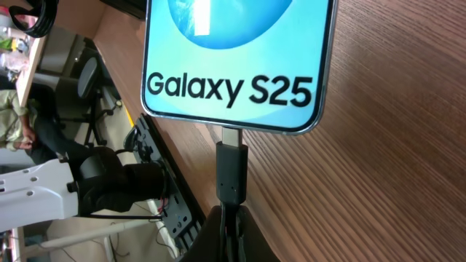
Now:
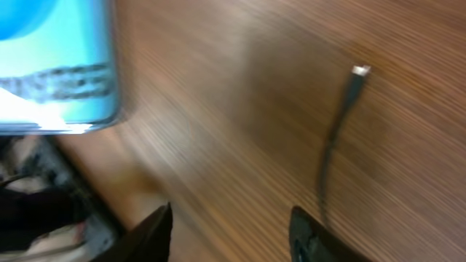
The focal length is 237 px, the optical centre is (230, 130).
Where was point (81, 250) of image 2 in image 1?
[163, 222]
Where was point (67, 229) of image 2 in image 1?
[154, 200]
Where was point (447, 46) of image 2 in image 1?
out of view
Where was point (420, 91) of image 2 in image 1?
out of view
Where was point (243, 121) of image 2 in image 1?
[340, 132]
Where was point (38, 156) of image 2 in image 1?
[138, 133]
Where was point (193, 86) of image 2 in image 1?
hidden
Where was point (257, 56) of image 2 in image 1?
[367, 69]
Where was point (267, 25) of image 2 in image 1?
[385, 38]
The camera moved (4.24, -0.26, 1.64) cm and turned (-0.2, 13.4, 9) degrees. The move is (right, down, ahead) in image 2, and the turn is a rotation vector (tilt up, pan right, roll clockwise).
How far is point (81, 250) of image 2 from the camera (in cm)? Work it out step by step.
Same point in image 1: (163, 222)
Lens distortion: small
Without the rotation = (163, 222) rotated by (0.2, -13.4, -9) degrees = (115, 244)
Parallax in x = 115 - 81 = 34 px
Pixels from centre = 115 - 230 = -115 px
Depth = (focal length · move right - pixels from centre · move ahead) / parallax = (237 · 4.24 - (-115) · 1.64) / 34 = (1004.88 - (-188.6)) / 34 = 1193.48 / 34 = 35.1 cm
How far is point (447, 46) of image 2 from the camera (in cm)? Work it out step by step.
Same point in image 1: out of view, so can't triangulate
Depth ≈ 18.8 cm
